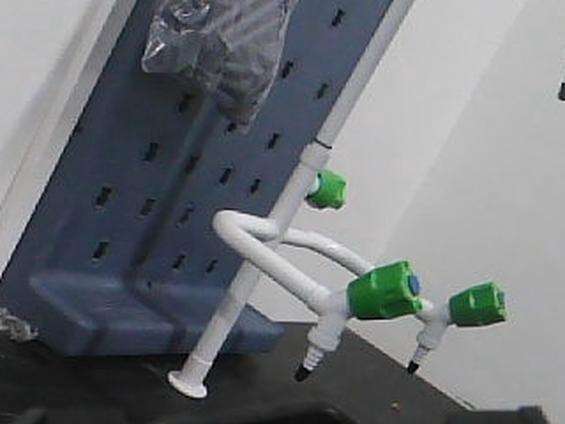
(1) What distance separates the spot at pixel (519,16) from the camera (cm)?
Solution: About 145.4cm from the camera.
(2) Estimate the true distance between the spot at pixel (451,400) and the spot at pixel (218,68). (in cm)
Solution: Close to 84.5cm.
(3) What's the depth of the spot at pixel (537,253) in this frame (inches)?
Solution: 54.9in from the camera.
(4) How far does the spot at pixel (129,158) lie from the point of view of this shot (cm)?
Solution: Its depth is about 83.1cm.
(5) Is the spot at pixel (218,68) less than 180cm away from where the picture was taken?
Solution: Yes.
